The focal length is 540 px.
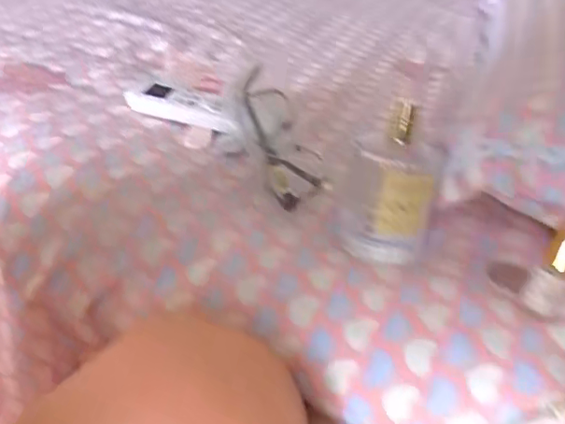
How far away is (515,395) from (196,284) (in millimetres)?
169

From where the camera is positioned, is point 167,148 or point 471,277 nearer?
point 471,277

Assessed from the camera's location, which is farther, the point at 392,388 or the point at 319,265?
the point at 319,265

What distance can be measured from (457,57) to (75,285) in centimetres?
46.7

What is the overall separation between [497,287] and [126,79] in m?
0.35

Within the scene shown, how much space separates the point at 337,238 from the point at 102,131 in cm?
19.5

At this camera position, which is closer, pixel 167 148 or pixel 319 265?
pixel 319 265

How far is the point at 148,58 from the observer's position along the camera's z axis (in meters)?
0.53

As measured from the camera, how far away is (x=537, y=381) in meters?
0.26

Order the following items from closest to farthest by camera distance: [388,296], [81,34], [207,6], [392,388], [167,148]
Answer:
[392,388]
[388,296]
[167,148]
[81,34]
[207,6]

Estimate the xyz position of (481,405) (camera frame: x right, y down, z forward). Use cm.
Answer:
(9.3, 9.1, 25.5)

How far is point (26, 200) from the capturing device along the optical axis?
13.39 inches

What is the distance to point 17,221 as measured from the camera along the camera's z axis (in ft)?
1.10

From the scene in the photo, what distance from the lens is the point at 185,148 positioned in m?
0.41

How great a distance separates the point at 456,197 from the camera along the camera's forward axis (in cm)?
33.5

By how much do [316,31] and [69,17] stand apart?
0.28m

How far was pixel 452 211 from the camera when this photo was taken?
0.34 m

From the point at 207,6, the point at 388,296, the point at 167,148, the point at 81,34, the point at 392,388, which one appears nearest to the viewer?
the point at 392,388

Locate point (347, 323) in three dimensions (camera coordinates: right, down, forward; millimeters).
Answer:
(34, 58, 280)

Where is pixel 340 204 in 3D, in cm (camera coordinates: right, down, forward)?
(3.8, -0.5, 35.4)

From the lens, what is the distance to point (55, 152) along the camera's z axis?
36.6cm

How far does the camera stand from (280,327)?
0.28m

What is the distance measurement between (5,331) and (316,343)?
21.1cm
